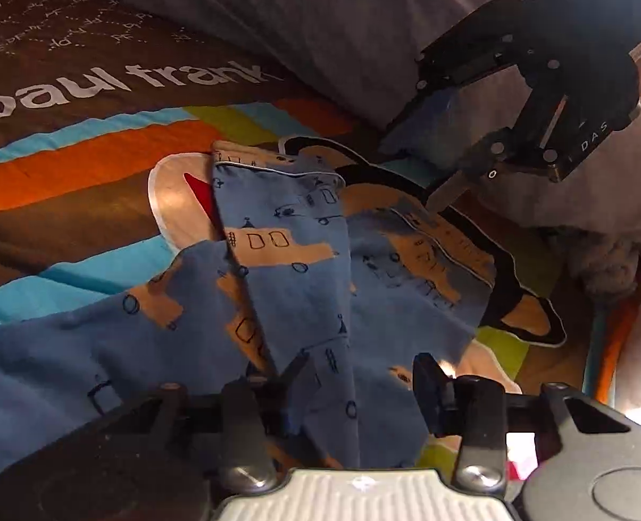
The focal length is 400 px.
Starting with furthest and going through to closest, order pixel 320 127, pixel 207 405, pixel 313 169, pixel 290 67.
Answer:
pixel 290 67
pixel 320 127
pixel 313 169
pixel 207 405

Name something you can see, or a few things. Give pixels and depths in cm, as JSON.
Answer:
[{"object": "blue printed pants", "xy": [302, 269], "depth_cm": 25.5}]

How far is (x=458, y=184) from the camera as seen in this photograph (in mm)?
191

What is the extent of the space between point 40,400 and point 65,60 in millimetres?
412

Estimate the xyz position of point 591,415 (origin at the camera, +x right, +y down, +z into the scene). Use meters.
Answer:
(0.061, 0.036, 0.069)

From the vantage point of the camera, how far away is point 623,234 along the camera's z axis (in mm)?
337

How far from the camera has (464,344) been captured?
26.3 cm

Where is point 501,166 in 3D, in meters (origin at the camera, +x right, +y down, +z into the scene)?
(0.087, -0.046, 0.173)

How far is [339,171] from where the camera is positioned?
0.401 meters

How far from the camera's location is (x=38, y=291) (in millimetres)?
174

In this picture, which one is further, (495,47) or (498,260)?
(498,260)

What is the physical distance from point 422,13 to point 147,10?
49.7 cm

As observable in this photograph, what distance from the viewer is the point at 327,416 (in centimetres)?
18.2

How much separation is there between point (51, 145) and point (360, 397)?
0.297 metres

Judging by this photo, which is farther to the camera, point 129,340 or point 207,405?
point 129,340

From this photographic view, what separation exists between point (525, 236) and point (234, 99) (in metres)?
0.406

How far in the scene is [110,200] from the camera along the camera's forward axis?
24.5 centimetres

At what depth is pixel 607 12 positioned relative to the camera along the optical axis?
125 millimetres
